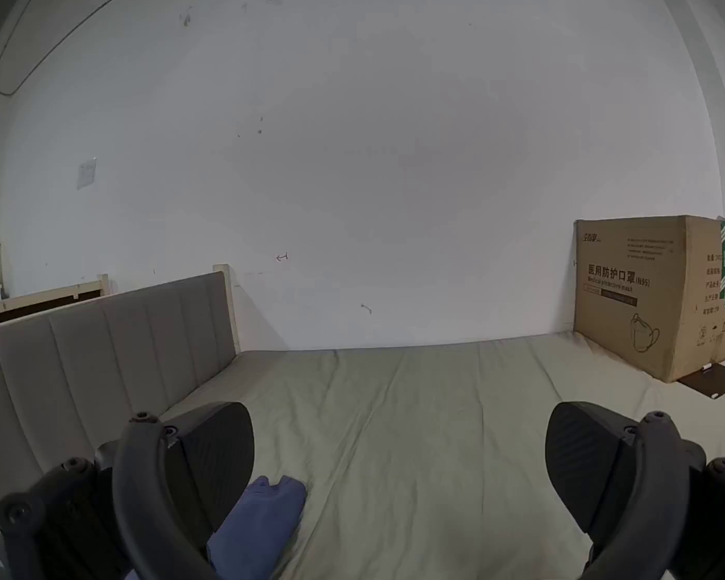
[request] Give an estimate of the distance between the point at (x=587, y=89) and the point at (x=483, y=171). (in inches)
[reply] Looks like 29.9 inches.
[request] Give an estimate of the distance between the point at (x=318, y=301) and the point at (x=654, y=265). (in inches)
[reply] Looks like 48.3 inches.
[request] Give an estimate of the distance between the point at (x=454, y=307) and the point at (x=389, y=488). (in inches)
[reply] Looks like 32.4 inches.
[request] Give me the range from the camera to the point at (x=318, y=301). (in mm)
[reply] Approximately 1202 millimetres.
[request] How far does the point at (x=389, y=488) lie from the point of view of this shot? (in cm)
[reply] It's roughly 45.5 centimetres from the lens.
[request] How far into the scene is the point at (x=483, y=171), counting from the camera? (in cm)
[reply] The point at (x=483, y=171) sits about 105.2 centimetres away.
